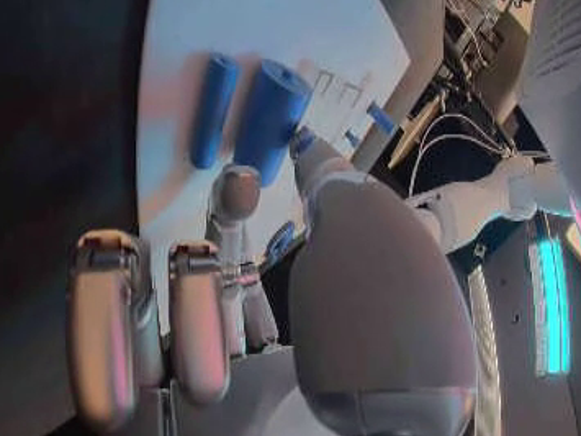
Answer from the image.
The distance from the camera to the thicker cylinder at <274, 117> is 11.4 cm.
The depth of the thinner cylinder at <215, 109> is 9.6 cm.
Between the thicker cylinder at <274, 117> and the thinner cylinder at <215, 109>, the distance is 3.3 cm.
